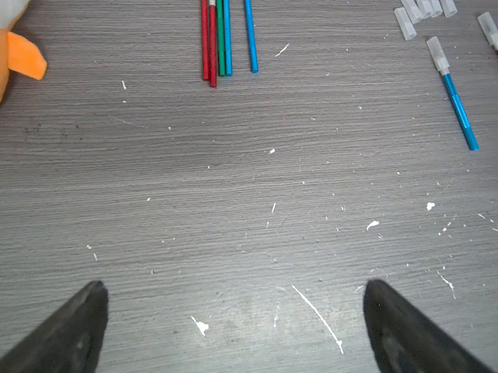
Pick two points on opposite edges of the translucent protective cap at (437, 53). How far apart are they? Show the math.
True size ≈ 4.7 cm
Endpoints: (431, 37), (445, 73)
Size in the image = sqrt((445 - 431)^2 + (73 - 37)^2) = 39 px
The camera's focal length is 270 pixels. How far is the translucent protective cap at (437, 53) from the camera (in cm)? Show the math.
Distance = focal length * true size / size in the image = 270 * 4.7 / 39 = 32.5 cm
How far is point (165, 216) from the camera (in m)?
0.27
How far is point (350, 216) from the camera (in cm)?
29.4
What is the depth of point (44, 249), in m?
0.25
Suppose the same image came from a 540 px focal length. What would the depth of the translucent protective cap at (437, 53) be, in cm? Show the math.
Distance = focal length * true size / size in the image = 540 * 4.7 / 39 = 65.1 cm
